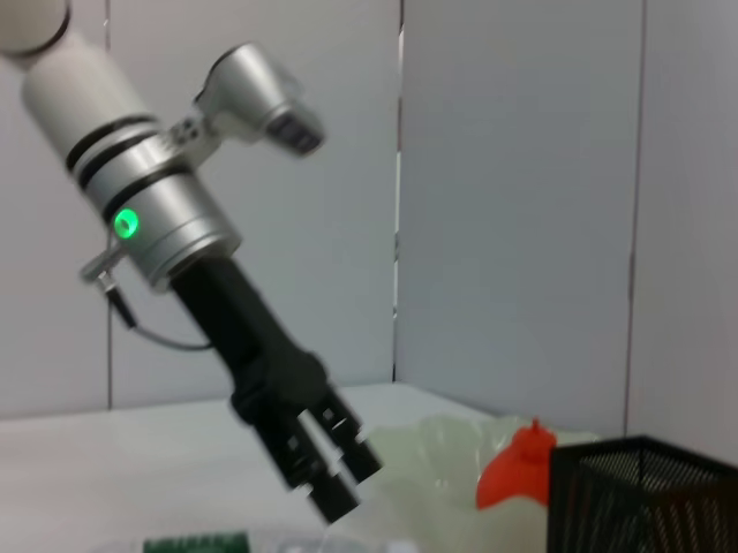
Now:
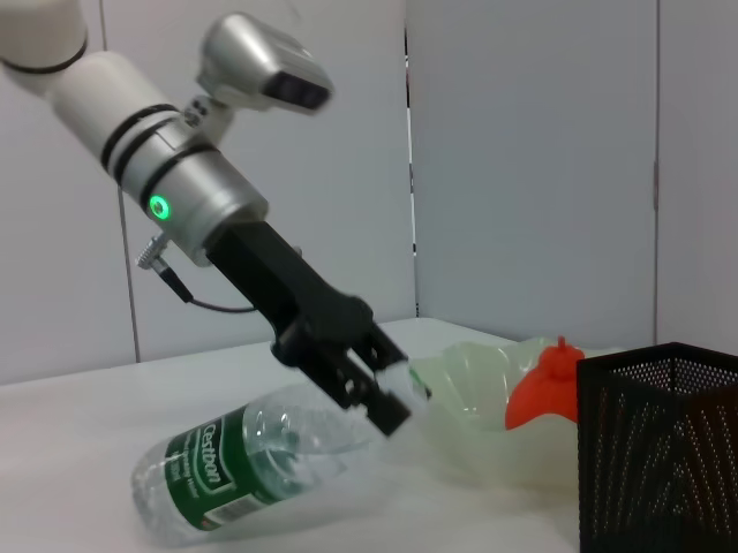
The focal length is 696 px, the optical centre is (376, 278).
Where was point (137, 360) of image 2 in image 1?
[109, 406]
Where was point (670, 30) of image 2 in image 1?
[652, 130]
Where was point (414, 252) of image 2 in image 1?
[394, 314]
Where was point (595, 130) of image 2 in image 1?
[577, 216]
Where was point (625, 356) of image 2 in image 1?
[597, 445]
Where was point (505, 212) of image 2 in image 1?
[486, 286]
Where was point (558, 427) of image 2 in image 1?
[529, 512]
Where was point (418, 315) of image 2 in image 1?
[394, 379]
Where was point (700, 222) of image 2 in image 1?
[673, 314]
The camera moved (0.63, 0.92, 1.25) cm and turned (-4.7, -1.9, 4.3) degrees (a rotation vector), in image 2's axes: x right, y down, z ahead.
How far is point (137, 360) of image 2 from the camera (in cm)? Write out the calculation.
In image 1: (109, 406)
Lens distortion: small
Corrected for the turn = (109, 406) rotated by (4.7, 1.9, -4.3) degrees = (146, 365)
Parallax in x = 146 - 137 = 9 px, too small to triangulate
Depth by eye ≈ 86.9 cm
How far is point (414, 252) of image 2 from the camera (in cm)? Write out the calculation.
In image 1: (394, 314)
Lens distortion: small
Corrected for the turn = (394, 314) rotated by (4.7, 1.9, -4.3) degrees = (418, 255)
Parallax in x = 418 - 414 = 4 px, too small to triangulate
Depth by eye ≈ 104.9 cm
